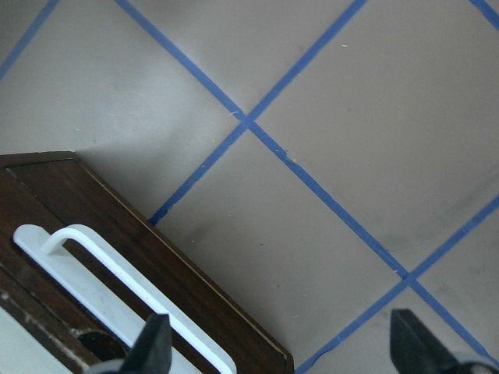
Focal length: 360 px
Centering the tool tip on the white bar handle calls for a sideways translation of 16.7 cm to the left.
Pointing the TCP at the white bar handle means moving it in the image up.
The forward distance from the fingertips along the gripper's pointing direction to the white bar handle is 8.9 cm.
